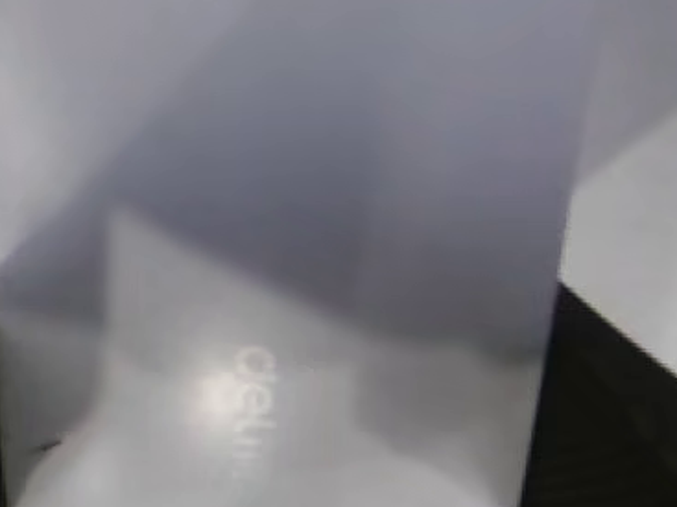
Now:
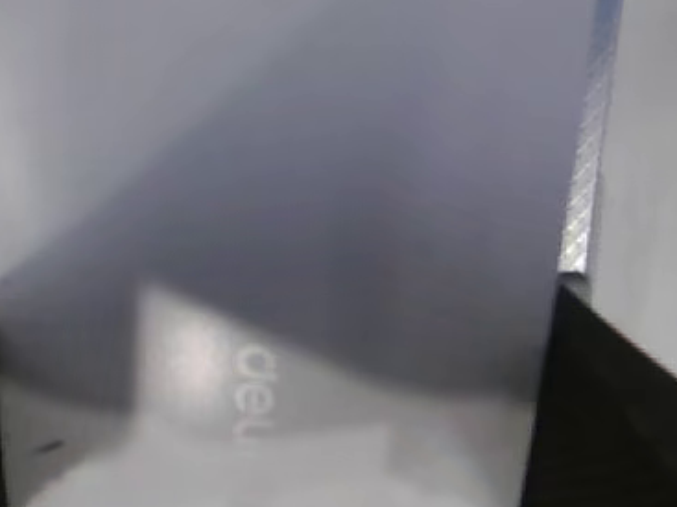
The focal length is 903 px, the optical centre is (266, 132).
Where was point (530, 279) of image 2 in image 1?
moved
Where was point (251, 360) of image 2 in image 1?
moved
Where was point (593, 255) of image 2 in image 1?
hidden
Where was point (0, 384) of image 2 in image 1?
on the gripper
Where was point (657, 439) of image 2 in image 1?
on the gripper
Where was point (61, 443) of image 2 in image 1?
moved
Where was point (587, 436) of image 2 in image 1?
on the gripper
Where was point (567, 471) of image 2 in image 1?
on the gripper
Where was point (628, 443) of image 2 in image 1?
on the gripper
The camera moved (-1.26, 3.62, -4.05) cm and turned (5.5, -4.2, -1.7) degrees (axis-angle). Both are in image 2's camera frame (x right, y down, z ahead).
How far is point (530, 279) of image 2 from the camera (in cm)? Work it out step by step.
In image 1: it moved, so can't triangulate
Estimated depth: about 9.5 cm
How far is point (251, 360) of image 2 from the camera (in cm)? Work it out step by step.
In image 1: it moved, so can't triangulate
Estimated depth: about 9.7 cm
